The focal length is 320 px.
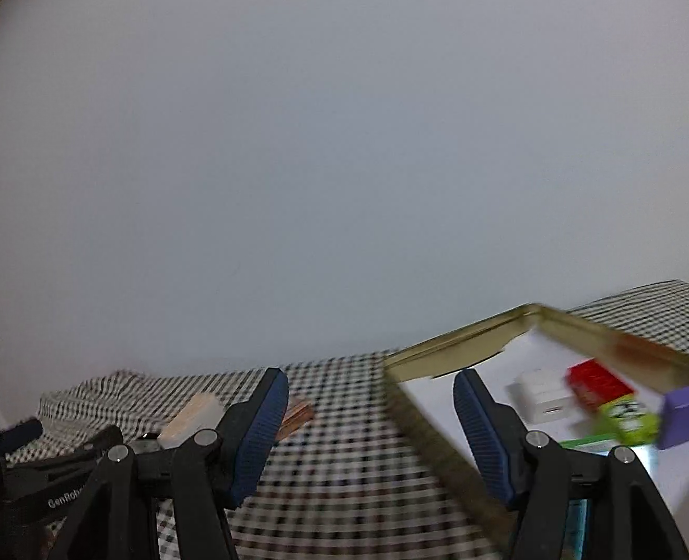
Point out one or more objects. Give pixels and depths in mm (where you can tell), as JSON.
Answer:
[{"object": "white charger", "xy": [543, 393], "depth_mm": 206}, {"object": "green box", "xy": [629, 418]}, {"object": "red box", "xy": [598, 381], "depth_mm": 184}, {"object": "purple block", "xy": [682, 412]}, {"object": "gold tin tray", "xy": [475, 334], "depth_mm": 288}]

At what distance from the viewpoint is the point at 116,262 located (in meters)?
0.38

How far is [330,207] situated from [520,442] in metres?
0.32

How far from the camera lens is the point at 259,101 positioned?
1.064 feet

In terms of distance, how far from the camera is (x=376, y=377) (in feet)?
1.10

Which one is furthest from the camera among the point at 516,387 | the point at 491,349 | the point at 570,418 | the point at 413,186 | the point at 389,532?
the point at 413,186

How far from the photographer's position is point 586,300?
0.37m

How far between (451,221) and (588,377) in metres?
0.23

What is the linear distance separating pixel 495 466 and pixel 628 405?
0.18 metres

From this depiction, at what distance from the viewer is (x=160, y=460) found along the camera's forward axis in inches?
2.62

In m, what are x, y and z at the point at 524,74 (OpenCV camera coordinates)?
(0.217, -0.260, 0.296)

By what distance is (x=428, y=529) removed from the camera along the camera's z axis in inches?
5.71

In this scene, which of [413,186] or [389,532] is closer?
[389,532]

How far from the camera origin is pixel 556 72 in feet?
0.95

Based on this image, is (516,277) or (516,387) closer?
(516,387)

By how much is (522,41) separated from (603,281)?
1.176 ft

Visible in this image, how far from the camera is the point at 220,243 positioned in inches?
14.60

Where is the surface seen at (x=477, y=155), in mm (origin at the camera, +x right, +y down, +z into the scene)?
(151, -145, 331)
